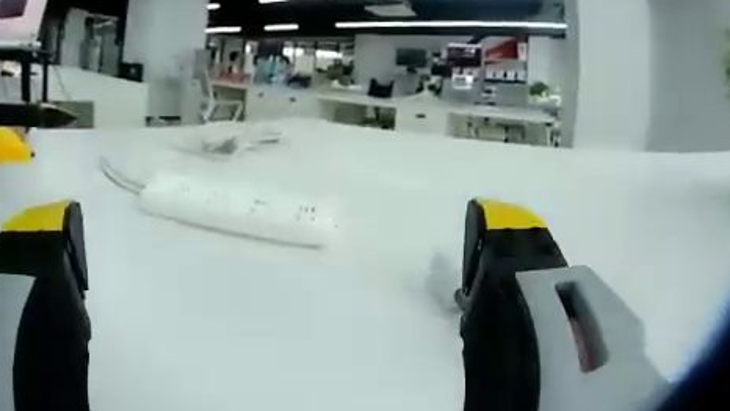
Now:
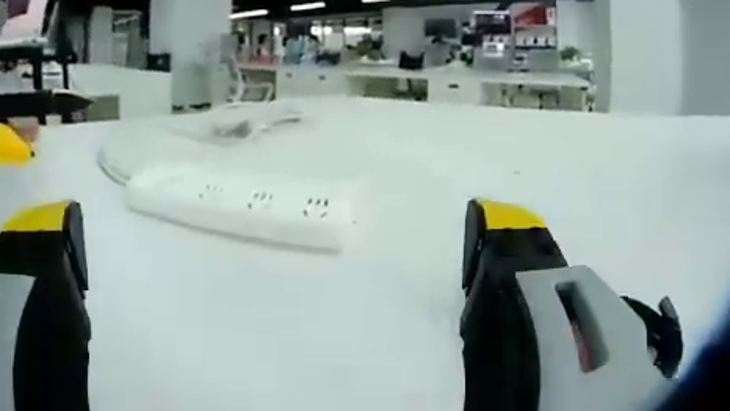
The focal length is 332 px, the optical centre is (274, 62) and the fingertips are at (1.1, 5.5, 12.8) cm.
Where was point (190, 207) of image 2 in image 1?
[201, 211]
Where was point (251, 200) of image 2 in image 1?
[253, 205]
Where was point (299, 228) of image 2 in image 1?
[294, 229]
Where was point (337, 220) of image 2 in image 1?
[324, 225]
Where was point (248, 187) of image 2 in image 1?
[249, 195]
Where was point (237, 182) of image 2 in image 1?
[239, 191]
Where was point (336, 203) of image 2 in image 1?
[321, 214]
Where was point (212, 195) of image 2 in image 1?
[218, 201]
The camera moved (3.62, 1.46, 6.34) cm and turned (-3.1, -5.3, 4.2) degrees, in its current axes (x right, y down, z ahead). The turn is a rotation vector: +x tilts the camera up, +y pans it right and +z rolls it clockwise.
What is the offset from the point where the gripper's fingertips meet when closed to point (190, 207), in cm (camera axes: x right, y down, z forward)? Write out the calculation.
Same point in image 1: (201, 211)
Lens distortion: large, but it mostly cancels out here
With the camera's turn undone = (201, 211) rotated by (3.1, 5.3, -4.2) degrees = (244, 192)
Shift in x = 244 − 190 = 54 px
Pixels from centre = 244 − 274 = -30 px
Depth = (focal length × move right − pixels from centre × move ahead) ÷ shift = (332 × 3.62 − (-30) × 6.34) ÷ 54 = (1201.84 − (-190.2)) ÷ 54 = 1392.04 ÷ 54 = 25.8 cm
Right of the camera ≈ -7.2 cm
Down from the camera ≈ 12.3 cm
Offset = (right, down, depth) − fingertips = (-7.2, 12.3, 25.8) − (1.1, 5.5, 12.8) = (-8.3, 6.8, 13.0) cm
Between the fingers? no
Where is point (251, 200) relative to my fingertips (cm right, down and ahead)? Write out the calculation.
Same point in image 1: (253, 205)
Lens distortion: small
With the camera's turn undone = (253, 205) rotated by (3.1, 5.3, -4.2) degrees = (293, 184)
Shift in x = 293 − 251 = 42 px
Pixels from centre = 293 − 274 = 19 px
Depth = (focal length × move right − pixels from centre × move ahead) ÷ shift = (332 × 3.62 − 19 × 6.34) ÷ 42 = (1201.84 − 120.46) ÷ 42 = 1081.38 ÷ 42 = 25.7 cm
Right of the camera ≈ -1.9 cm
Down from the camera ≈ 11.3 cm
Offset = (right, down, depth) − fingertips = (-1.9, 11.3, 25.7) − (1.1, 5.5, 12.8) = (-3.0, 5.8, 12.9) cm
Between the fingers? no
